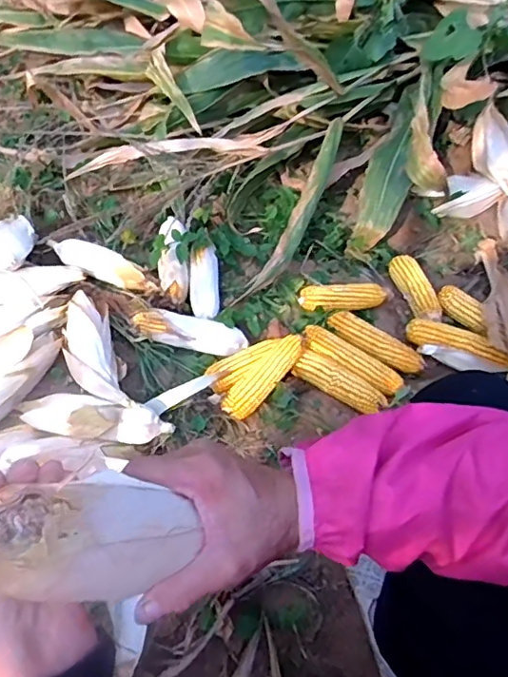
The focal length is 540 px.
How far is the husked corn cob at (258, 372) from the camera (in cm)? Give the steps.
Opposite edges: (301, 337), (228, 414)
Real span ≈ 17.3 cm
Apparent span = √((301 − 228)² + (414 − 337)²) = 106 px
Depth = focal length × real span ÷ apparent span = 540 × 17.3 ÷ 106 = 88.1 cm
